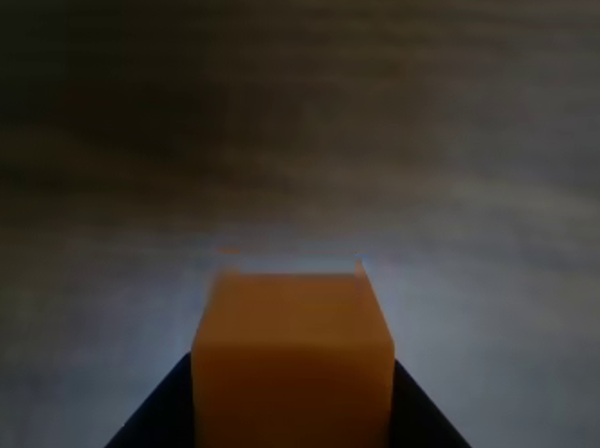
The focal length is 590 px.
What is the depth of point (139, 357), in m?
0.18
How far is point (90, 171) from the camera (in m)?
0.17
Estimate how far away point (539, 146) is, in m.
0.18
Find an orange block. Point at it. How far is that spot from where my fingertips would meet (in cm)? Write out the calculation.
Where the fingertips would meet: at (285, 392), depth ≈ 9.6 cm
Orange block: at (294, 344), depth ≈ 7.9 cm
Forward = object depth − fingertip depth = 7.9 − 9.6 = -1.7 cm
Right of the fingertips ≈ 0.1 cm
Down from the fingertips ≈ -1.3 cm
Straight-line distance = √(forward² + right² + down²) = √((-1.7)² + 0.1² + (-1.3)²) = 2.1 cm
